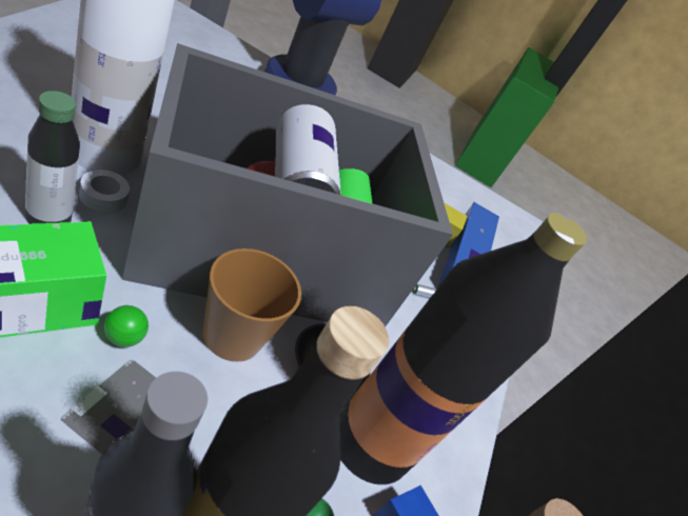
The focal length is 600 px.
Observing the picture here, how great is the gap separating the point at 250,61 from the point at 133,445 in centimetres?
84.9

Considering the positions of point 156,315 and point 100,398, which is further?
point 156,315

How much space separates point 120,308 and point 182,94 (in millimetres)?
266

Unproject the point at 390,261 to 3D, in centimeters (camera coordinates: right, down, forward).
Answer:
(4.8, 0.4, 62.6)

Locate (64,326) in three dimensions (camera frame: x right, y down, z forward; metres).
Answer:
(-0.260, 0.064, 0.548)

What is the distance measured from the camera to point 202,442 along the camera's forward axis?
0.53m

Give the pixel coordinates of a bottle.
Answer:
(271,461)

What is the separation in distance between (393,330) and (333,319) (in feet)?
1.50

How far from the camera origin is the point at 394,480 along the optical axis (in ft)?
1.88

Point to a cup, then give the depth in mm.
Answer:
(250, 294), 625 mm

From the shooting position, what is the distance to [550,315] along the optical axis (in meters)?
0.43

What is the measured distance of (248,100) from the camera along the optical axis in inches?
27.07

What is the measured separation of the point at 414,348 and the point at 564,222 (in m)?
0.15

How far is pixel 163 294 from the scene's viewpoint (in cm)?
62.4

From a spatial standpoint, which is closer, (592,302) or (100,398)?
(100,398)

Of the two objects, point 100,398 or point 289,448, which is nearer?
point 289,448

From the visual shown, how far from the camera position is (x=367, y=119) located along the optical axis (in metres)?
0.72

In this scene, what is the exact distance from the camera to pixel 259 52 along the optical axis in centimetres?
107.5

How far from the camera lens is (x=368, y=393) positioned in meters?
0.53
